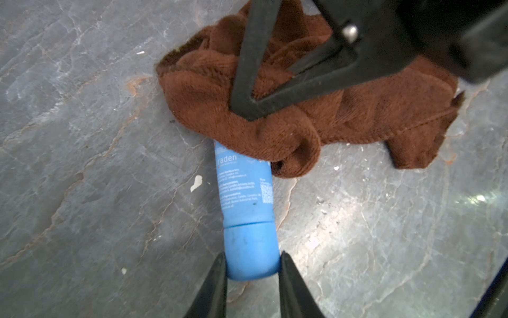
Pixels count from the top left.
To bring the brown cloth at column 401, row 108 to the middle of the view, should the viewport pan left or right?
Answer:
right
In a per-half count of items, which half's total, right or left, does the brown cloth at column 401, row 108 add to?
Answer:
right
